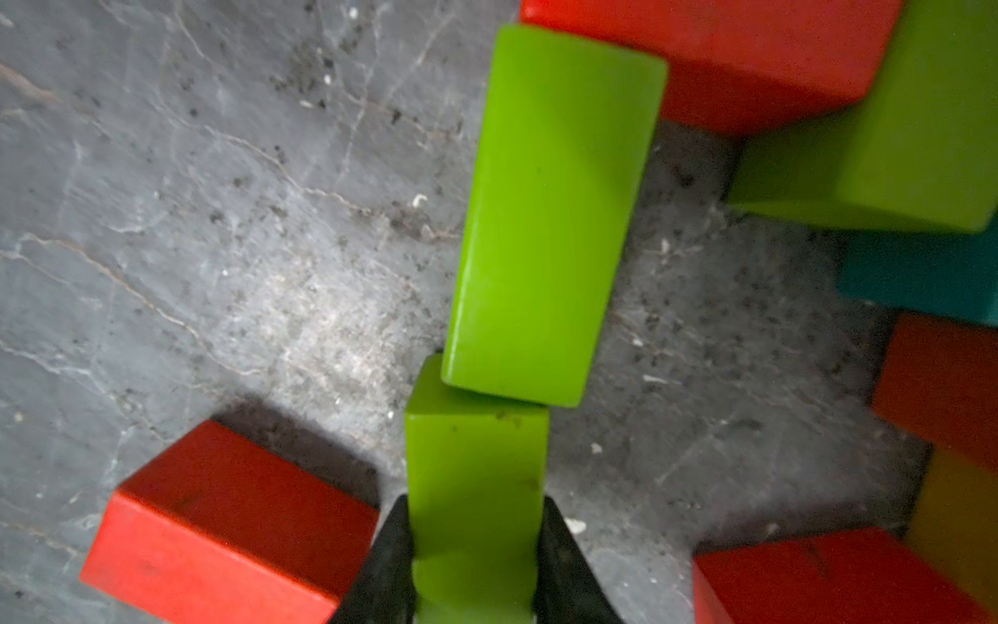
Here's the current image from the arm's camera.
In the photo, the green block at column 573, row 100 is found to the right of the gripper.
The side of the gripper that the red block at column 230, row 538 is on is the left.
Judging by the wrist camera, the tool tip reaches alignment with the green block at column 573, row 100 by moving up.
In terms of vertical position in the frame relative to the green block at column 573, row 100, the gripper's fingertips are further down.
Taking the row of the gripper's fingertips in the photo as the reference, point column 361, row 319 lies above it.
